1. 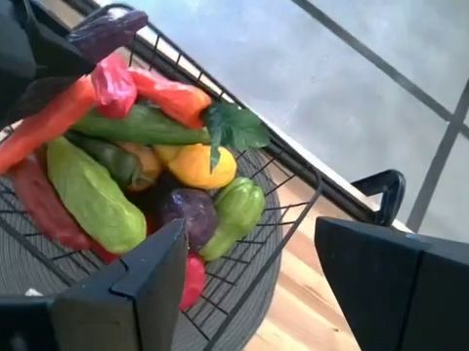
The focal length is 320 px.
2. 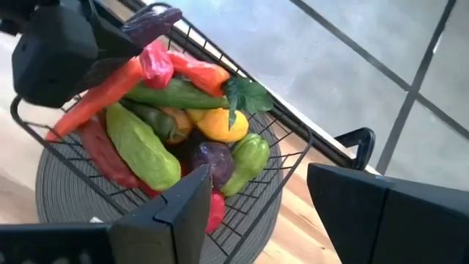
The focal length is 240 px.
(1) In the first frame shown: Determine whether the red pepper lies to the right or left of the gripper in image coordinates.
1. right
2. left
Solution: 2.
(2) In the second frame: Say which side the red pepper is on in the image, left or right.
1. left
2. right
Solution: 1.
